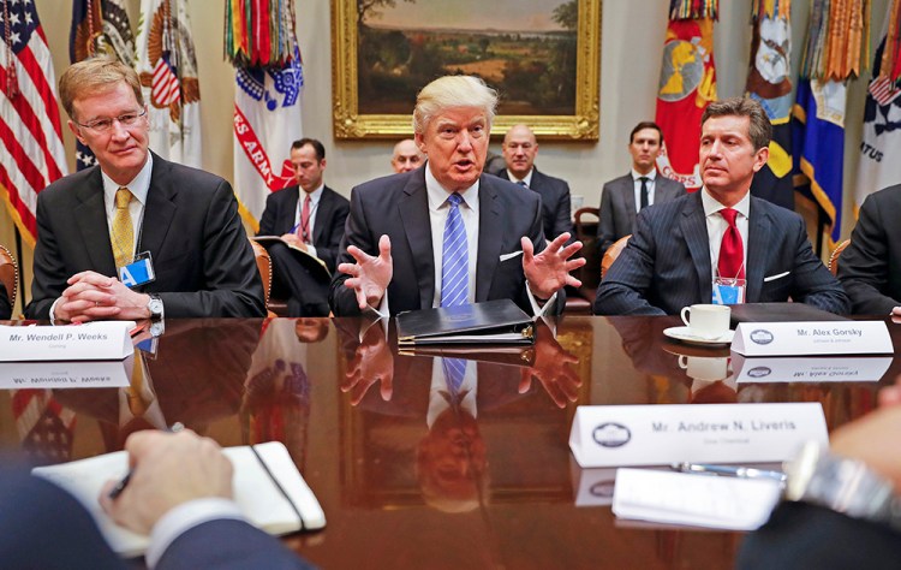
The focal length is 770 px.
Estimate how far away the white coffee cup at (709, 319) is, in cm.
183.3
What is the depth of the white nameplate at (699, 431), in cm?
104.7
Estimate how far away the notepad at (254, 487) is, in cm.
90.6
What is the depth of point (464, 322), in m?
1.824
